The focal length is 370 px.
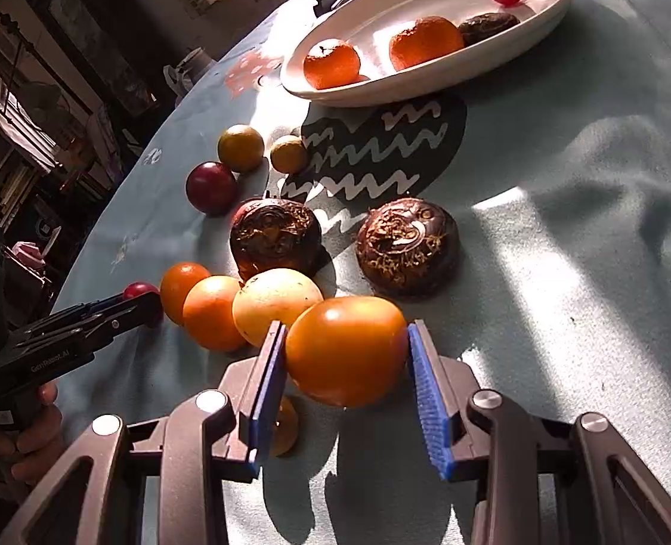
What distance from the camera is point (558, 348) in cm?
10.1

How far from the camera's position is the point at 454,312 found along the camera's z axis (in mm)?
132

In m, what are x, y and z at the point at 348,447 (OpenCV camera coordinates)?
(0.004, 0.064, 0.124)

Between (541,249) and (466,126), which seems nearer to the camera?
(541,249)

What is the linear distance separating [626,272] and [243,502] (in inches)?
6.82

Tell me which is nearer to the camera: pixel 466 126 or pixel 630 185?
pixel 630 185

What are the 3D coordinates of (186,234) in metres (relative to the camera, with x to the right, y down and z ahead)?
(-0.123, -0.030, 0.286)

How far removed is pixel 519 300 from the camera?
0.119 meters

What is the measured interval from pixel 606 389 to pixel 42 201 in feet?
14.877

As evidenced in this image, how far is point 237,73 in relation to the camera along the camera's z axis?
1.459 ft

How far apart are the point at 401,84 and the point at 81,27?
1.885m

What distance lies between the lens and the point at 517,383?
10.5cm

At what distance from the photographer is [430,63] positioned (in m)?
0.159

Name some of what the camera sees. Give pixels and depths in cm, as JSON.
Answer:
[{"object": "round orange fruit", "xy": [347, 352], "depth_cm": 10.5}]

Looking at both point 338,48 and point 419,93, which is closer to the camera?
point 419,93

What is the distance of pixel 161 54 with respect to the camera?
1335mm

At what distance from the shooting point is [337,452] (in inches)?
4.90

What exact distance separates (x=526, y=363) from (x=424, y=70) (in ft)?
0.481
